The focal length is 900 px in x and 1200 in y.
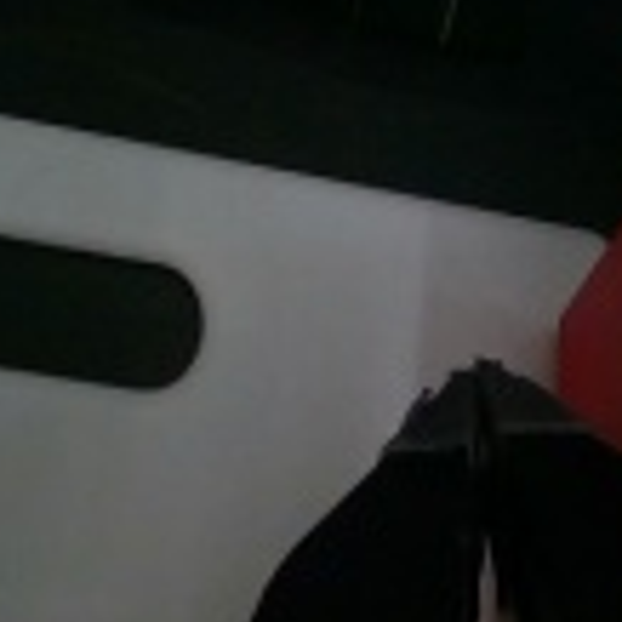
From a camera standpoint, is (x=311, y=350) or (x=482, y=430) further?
(x=311, y=350)

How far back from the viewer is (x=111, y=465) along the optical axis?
0.656 ft

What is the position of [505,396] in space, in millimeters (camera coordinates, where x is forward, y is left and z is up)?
(125, -28, -9)

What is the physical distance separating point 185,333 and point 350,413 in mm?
40

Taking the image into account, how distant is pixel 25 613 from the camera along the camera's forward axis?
19.2 centimetres

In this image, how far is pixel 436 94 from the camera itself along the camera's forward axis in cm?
22.6

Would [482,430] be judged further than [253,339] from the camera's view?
No

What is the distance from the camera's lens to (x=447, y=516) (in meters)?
0.096

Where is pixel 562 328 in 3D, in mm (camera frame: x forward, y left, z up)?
(208, -60, -3)

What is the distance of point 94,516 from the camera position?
19.7 cm

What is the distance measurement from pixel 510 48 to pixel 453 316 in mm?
57

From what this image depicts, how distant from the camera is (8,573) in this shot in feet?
0.636

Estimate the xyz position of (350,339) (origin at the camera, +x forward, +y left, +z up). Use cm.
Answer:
(20.9, -1.0, -0.5)

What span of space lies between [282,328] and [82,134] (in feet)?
0.193

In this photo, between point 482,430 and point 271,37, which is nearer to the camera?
point 482,430

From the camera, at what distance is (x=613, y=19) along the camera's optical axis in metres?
0.235

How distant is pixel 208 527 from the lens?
0.198 meters

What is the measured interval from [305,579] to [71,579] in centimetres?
12.1

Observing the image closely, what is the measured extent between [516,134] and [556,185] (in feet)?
0.047

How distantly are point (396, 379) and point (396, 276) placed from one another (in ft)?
0.063

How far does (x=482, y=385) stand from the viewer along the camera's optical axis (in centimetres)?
13.1
